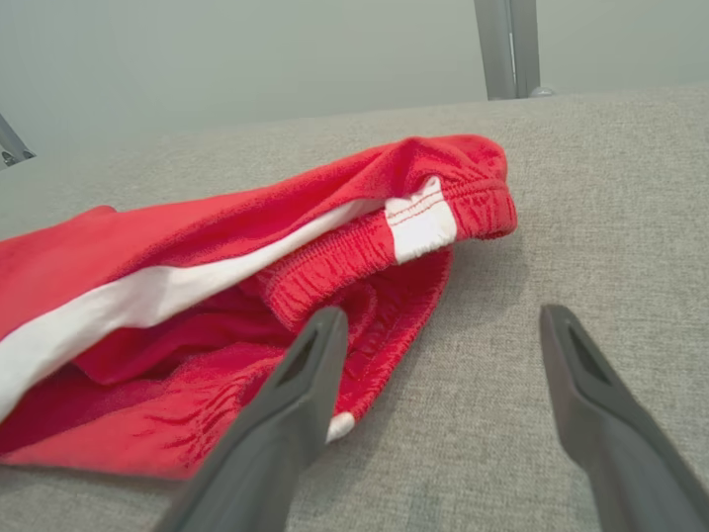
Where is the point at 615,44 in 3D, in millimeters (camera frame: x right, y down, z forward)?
(316, -271, 558)

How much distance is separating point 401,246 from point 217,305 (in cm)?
7.3

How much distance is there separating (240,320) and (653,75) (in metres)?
0.61

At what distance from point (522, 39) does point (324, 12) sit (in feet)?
0.86

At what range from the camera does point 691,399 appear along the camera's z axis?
0.14m

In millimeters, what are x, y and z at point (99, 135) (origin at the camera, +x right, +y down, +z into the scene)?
(-478, -246, 999)

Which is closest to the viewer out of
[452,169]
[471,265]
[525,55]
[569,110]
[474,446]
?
[474,446]

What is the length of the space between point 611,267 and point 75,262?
0.20m

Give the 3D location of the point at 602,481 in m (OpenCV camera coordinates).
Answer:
(0.038, 0.033, 0.069)

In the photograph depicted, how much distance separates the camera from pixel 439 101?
68.1 cm

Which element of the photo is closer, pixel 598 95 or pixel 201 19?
pixel 598 95

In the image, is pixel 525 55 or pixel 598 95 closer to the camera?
pixel 598 95

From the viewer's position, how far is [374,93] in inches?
28.09

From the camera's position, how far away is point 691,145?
230 millimetres

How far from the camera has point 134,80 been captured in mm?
870

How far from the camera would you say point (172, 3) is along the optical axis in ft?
2.43

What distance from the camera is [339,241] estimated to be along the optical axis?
164 millimetres

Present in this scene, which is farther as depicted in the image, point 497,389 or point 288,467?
point 497,389

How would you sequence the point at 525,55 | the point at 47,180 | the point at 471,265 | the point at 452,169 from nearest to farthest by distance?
the point at 452,169 < the point at 471,265 < the point at 47,180 < the point at 525,55

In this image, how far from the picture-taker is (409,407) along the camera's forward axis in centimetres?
16.5

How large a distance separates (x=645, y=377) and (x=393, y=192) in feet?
0.34

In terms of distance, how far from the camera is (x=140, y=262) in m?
0.17
